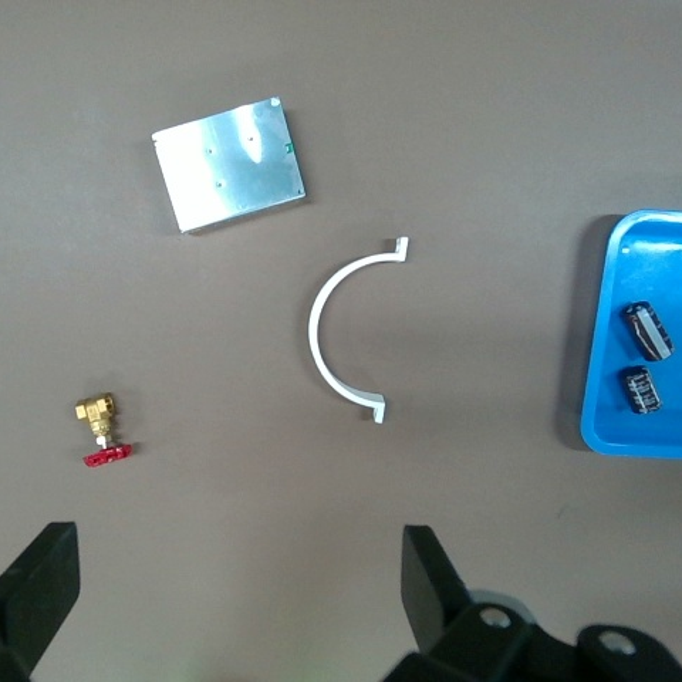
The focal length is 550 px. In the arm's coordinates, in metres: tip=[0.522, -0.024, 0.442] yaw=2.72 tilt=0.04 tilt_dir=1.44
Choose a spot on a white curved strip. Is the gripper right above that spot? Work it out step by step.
White curved strip: at (365, 398)
Going straight down, the gripper lands at: (261, 353)
Offset right in the image: about 0.113 m
Offset up in the image: about -0.048 m
Image right, in the arm's axes = (cos(yaw), sin(yaw)) = (cos(2.72), sin(2.72)) = (-0.912, 0.409)
Image up, in the arm's axes = (-sin(yaw), cos(yaw)) = (-0.409, -0.912)
Move = offset right * image right + offset up * image up = 0.113 * (-0.912, 0.409) + (-0.048) * (-0.409, -0.912) = (-0.083, 0.090) m
Goal = tip + move = (0.522, -0.024) + (-0.083, 0.090) = (0.439, 0.066) m
Distance to move = sqrt((-0.083)^2 + 0.090^2) = 0.122 m
Lined up (within 0.02 m)? 0.122 >= 0.02, so no
